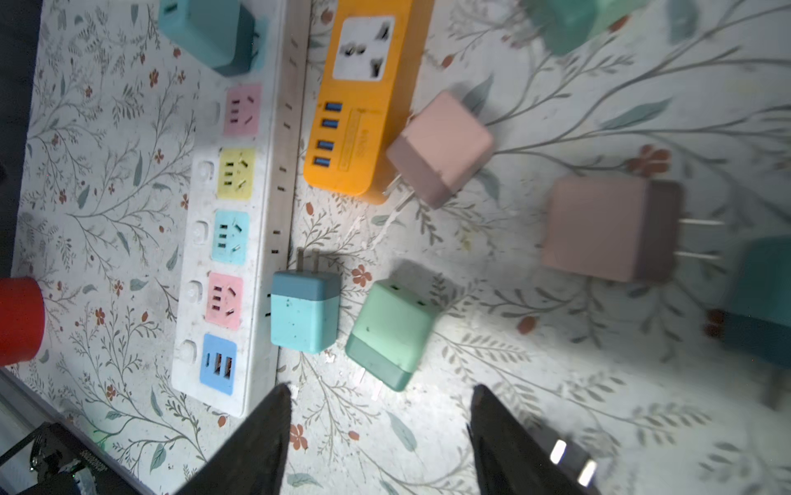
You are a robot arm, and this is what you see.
Would pushing the teal plug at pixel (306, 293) toward the gripper mean moving it leftward in the camera's view?
1. yes
2. no
2

To separate the teal plug from the gripper, is it good advice to move the teal plug toward the camera image's right?
1. no
2. yes
1

Suppose the white power strip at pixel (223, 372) gets nudged to the right in the picture; would it end up more centred?
1. yes
2. no
1

